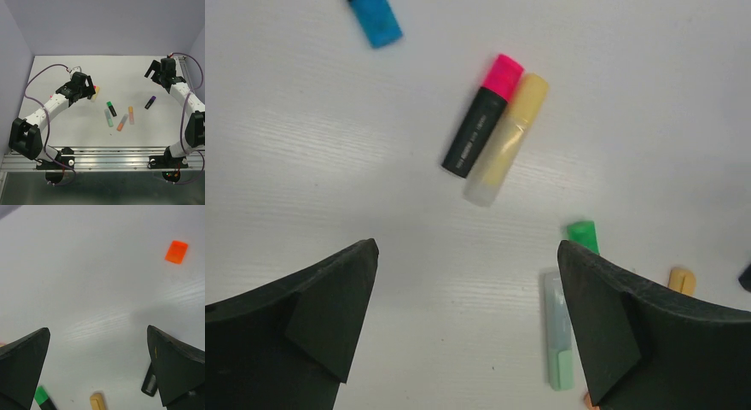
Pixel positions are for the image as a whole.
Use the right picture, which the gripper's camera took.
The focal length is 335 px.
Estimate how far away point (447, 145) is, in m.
0.278
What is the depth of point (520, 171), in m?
0.298
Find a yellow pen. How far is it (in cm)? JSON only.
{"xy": [508, 141], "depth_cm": 27.8}
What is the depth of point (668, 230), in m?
0.349
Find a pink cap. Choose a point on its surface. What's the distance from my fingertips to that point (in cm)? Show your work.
Where the fingertips would meet: pixel (467, 246), depth ≈ 14.9 cm
Pink cap: pixel (504, 69), depth ≈ 26.9 cm
Ahead = object depth - fingertip depth = 26.9 - 14.9 = 12.0 cm
Right of the fingertips ≈ 2.5 cm
Down from the fingertips ≈ -12.9 cm
Total distance = sqrt(ahead^2 + right^2 + down^2) = sqrt(12.0^2 + 2.5^2 + (-12.9)^2) = 17.8 cm
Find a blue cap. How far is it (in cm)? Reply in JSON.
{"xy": [375, 19], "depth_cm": 24.3}
